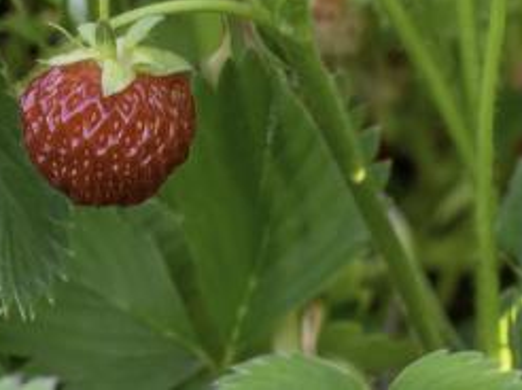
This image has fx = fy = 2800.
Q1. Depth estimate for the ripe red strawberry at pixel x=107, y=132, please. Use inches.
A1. About 18.2 inches from the camera.

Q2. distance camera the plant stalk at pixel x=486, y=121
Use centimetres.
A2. That's 48.0 centimetres.

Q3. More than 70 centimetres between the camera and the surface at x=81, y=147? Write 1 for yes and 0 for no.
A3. 0

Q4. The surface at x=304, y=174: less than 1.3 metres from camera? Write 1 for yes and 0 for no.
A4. 1

